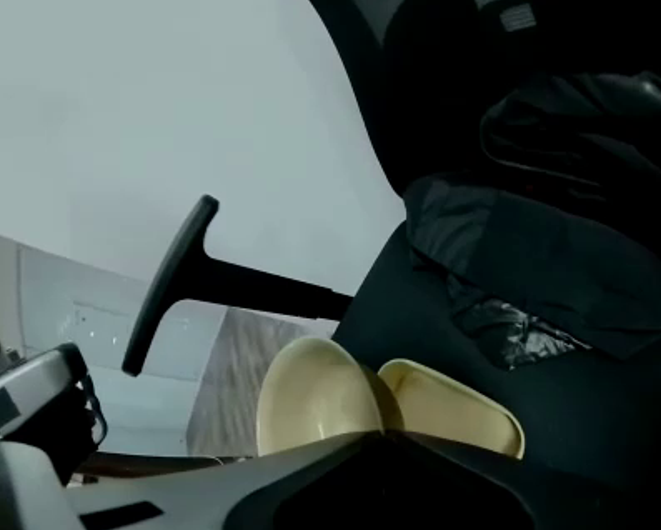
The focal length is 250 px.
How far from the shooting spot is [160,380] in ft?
9.323

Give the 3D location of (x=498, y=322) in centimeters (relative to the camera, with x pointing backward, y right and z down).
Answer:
(-22.0, 17.4, 5.6)

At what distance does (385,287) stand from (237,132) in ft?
1.740

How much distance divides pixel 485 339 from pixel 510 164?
0.183m

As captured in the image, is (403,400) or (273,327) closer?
(403,400)

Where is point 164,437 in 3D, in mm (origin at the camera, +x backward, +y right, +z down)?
(-2956, -2595, 2377)

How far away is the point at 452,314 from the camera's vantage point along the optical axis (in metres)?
0.278

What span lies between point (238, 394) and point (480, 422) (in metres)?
2.129

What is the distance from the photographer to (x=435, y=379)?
23.4 centimetres

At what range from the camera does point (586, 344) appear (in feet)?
0.492

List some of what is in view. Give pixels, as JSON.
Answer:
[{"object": "dark jacket", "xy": [638, 152]}]

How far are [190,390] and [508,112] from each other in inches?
157.01

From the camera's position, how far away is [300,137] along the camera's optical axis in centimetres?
66.1

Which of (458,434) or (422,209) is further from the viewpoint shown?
(422,209)

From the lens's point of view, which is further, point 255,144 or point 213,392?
point 213,392

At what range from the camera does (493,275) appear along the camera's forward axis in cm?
22.3

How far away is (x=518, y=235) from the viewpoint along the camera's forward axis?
7.95 inches

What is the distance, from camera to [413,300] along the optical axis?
33.5 cm
